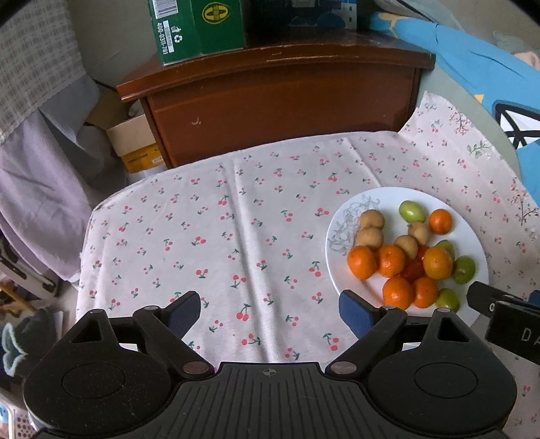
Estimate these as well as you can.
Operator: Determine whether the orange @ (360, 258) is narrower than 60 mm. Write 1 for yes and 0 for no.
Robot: 1
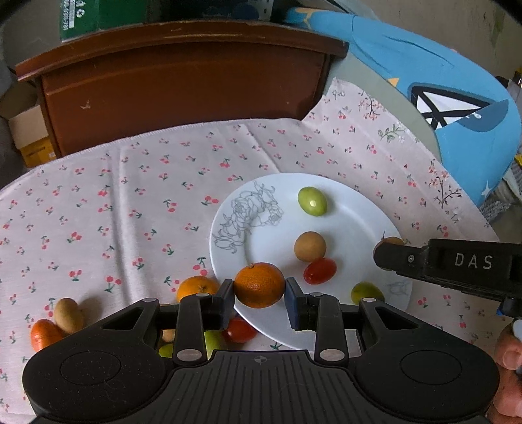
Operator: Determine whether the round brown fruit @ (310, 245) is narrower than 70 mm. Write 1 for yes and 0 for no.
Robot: 1
